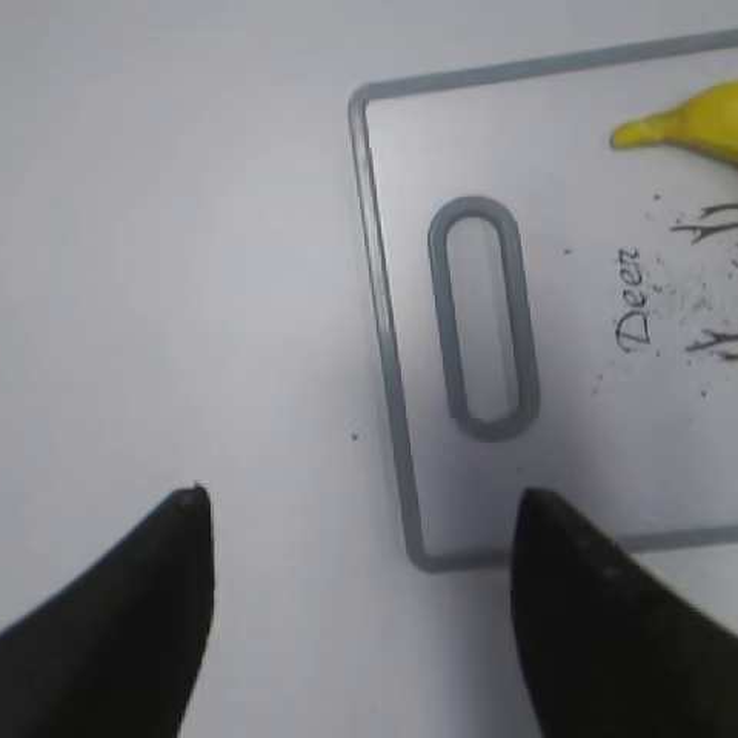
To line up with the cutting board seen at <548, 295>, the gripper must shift right.
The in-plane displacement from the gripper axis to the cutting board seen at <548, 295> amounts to 3.4 inches to the right and 1.0 inches down.
